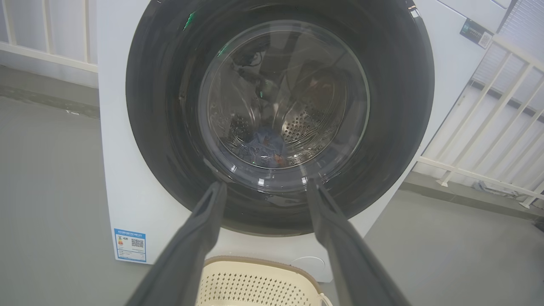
Input: Report the depth value at the small blue label near (129,244).
A. 135.6 cm B. 26.4 cm C. 78.6 cm D. 45.6 cm
Output: D
Input: At what distance from the camera does the spot at pixel (385,41) appear?
A. 27.9 cm B. 52.5 cm
Output: A
Input: Is the spot at pixel (256,58) more than 20 cm from where the picture was taken?
A. No B. Yes
Output: B
Input: Could you estimate how far the spot at pixel (282,88) is from the camera?
A. 36.7 cm B. 17.2 cm
Output: A
